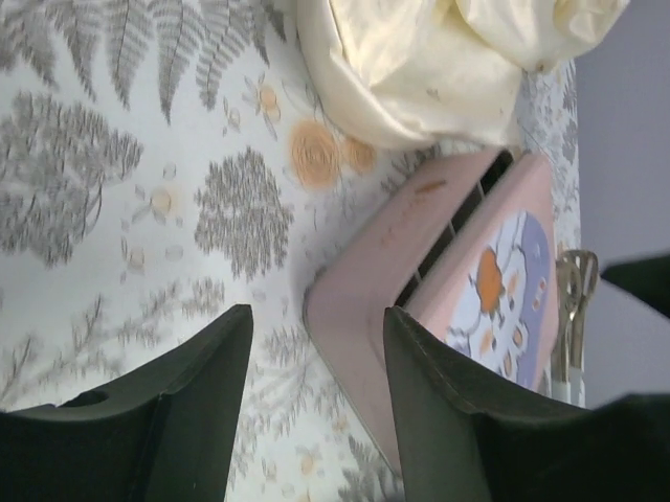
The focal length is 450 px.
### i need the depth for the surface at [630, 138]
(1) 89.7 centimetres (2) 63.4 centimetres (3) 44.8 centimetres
2

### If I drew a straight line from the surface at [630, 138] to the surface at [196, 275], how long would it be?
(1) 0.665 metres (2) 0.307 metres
1

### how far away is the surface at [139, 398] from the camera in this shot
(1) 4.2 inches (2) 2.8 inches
2

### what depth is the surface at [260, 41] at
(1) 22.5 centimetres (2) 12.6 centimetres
1

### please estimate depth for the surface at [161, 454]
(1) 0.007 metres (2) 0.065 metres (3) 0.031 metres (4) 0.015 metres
2

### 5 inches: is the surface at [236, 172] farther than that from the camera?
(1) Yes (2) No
1

